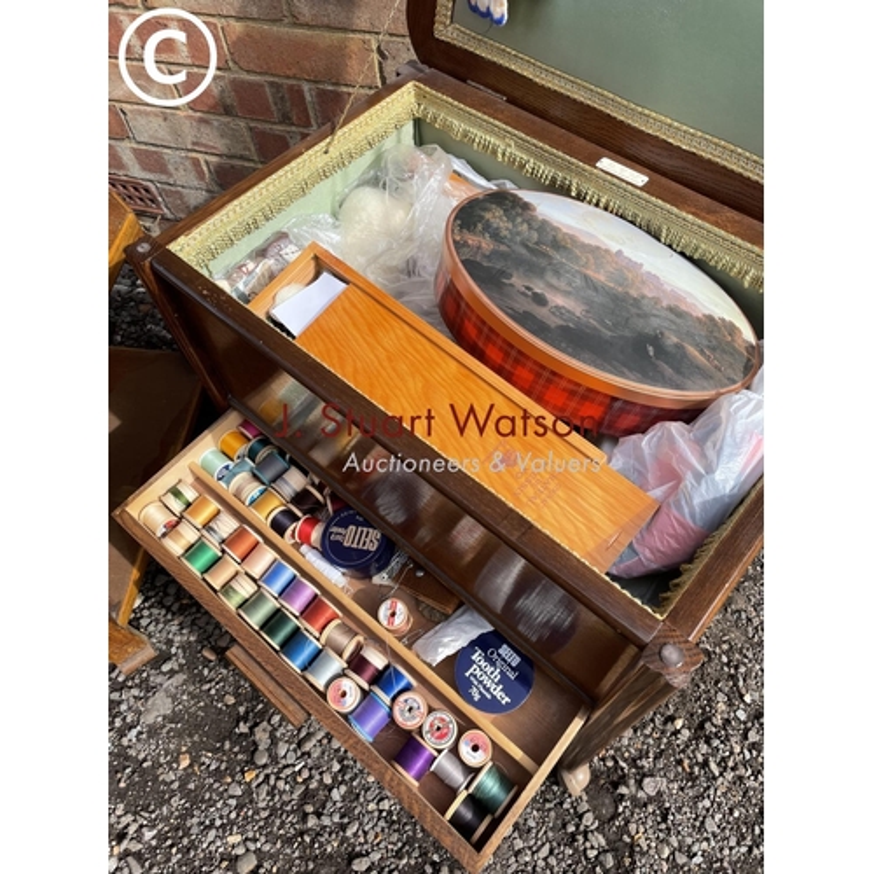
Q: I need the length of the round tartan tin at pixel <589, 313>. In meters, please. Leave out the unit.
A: 0.275
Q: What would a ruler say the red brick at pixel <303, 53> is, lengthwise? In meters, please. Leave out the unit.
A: 0.172
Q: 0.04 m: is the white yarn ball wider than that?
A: yes
